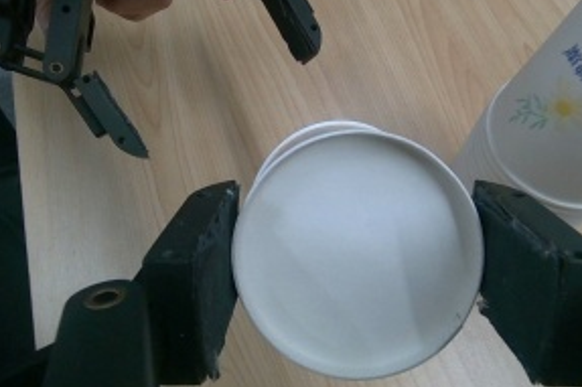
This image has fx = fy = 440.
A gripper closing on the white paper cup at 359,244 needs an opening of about 49 millimeters.
